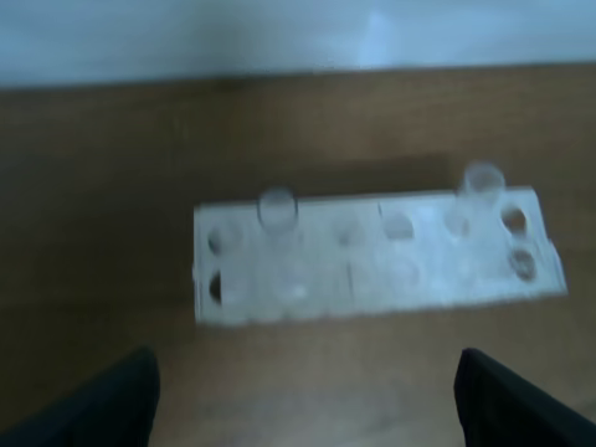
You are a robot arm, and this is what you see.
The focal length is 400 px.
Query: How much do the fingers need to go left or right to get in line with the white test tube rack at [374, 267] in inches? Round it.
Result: Looks like 1 inch right.
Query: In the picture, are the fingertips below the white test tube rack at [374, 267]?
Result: Yes.
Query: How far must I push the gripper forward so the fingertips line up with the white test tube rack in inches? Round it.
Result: Approx. 4 inches.
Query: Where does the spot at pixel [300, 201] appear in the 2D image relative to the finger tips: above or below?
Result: In the 2D image, the spot at pixel [300, 201] is above the finger tips.
